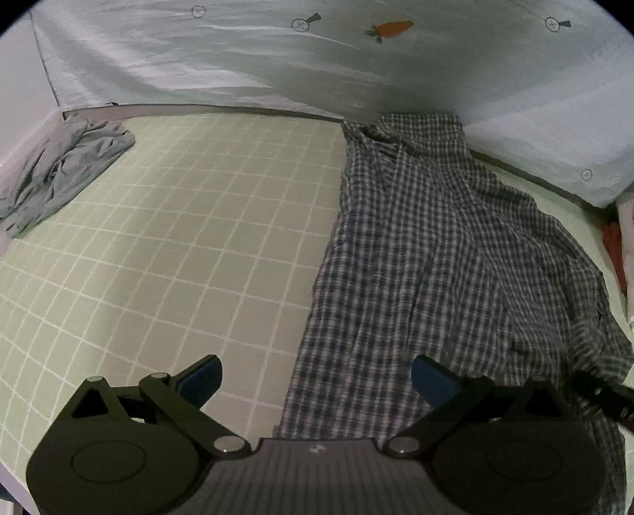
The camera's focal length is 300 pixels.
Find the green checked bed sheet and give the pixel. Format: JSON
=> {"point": [178, 238]}
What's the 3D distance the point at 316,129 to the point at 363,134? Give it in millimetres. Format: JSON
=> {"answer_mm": 138}
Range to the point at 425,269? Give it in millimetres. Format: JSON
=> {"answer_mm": 267}
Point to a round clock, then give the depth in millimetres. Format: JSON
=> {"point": null, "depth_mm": null}
